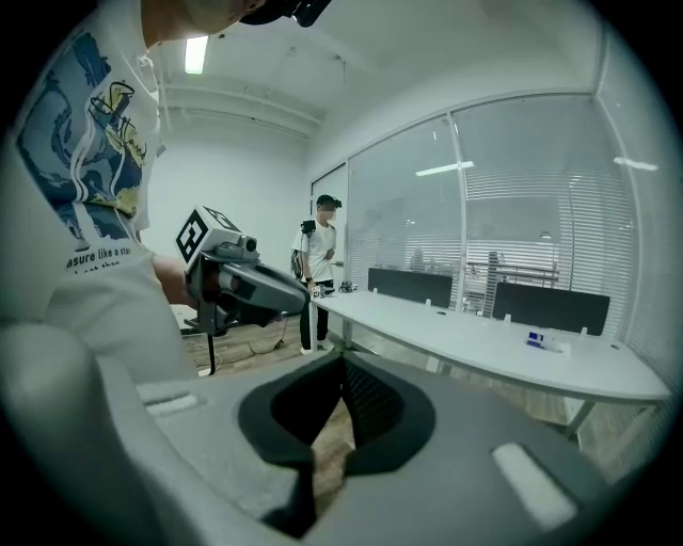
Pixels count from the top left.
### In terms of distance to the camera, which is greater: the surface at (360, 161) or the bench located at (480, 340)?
the surface at (360, 161)

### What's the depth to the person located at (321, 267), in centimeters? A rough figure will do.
158 cm

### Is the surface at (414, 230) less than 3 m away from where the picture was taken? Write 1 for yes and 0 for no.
1

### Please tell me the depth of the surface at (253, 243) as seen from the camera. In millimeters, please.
217 mm

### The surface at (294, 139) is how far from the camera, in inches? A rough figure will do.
96 in

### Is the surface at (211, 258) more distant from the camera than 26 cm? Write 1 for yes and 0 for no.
0

